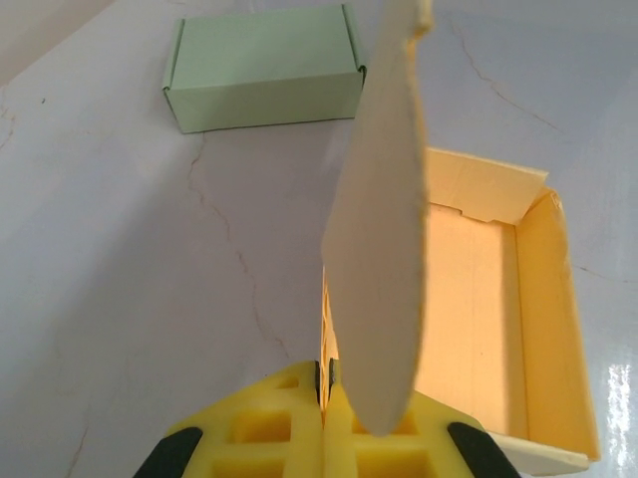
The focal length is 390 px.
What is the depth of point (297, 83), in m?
0.29
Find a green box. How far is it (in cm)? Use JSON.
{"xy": [264, 68], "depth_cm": 29.6}
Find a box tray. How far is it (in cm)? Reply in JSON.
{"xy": [478, 300], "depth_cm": 22.5}
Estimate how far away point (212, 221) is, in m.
0.27
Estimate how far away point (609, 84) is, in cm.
33.1
